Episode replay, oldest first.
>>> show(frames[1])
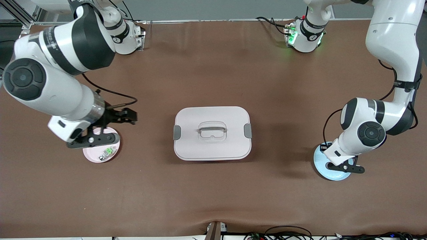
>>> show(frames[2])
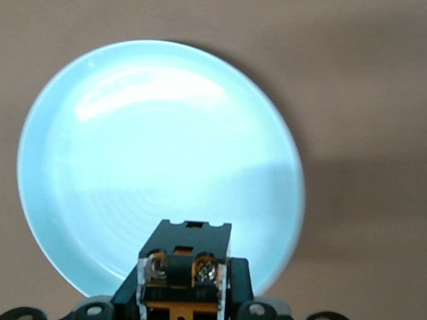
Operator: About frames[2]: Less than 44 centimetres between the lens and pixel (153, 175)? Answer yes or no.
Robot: yes
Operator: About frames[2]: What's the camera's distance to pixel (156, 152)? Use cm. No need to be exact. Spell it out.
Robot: twenty-five centimetres
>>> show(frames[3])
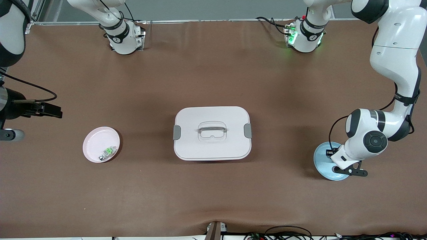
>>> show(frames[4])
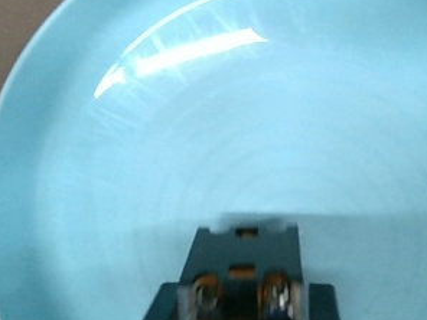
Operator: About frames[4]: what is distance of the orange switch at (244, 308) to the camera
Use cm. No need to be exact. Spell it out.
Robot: fourteen centimetres
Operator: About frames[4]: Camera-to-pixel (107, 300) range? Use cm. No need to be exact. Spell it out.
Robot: nineteen centimetres
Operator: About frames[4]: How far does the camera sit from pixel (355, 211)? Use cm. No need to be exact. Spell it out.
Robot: sixteen centimetres
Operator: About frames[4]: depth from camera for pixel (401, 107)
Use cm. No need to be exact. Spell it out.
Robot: fourteen centimetres
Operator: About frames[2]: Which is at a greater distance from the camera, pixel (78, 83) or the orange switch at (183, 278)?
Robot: pixel (78, 83)
